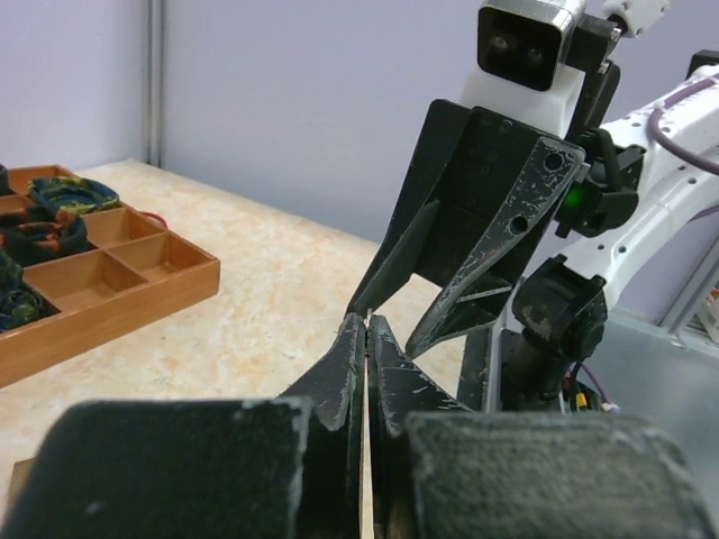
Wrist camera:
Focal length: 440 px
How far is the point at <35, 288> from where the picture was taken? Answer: 0.397 metres
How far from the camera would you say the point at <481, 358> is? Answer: 0.559 metres
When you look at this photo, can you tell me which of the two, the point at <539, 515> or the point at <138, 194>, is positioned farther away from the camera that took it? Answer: the point at <138, 194>
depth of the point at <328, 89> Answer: 0.745 metres
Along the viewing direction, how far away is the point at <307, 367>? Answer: 0.461 metres
